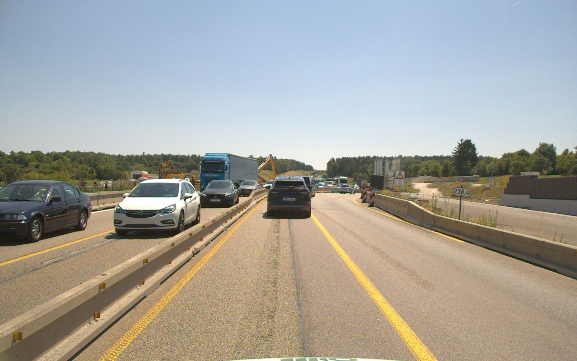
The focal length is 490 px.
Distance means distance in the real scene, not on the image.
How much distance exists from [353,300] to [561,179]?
239 feet

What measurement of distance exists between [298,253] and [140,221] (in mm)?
5051

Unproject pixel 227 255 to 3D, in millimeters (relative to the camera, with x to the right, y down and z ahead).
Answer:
(-1313, 1491, 9693)

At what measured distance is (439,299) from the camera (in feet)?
21.1

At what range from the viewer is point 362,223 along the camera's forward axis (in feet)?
57.2

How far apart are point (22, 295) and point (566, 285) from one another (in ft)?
26.2

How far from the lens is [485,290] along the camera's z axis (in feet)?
23.0

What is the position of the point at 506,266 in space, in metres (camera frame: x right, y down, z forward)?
(4.13, 1.63, 9.38)

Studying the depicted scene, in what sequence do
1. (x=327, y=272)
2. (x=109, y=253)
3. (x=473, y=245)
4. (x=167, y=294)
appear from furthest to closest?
(x=473, y=245) → (x=109, y=253) → (x=327, y=272) → (x=167, y=294)

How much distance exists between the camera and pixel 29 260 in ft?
29.9

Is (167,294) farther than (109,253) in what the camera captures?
No

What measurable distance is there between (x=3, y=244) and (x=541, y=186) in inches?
3045

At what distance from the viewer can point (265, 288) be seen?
671 cm

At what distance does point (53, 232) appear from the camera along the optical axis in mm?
13169

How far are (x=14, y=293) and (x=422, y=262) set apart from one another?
681 cm

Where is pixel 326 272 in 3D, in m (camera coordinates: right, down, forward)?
(0.55, 1.48, 7.97)

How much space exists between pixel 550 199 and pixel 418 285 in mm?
73438

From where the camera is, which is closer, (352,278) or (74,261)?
(352,278)

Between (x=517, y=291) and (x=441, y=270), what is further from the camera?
(x=441, y=270)

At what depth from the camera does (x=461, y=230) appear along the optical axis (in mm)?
14127

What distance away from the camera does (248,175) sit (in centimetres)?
5776

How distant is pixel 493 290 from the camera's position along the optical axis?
275 inches

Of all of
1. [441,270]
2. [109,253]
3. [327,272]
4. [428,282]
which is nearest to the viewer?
[428,282]
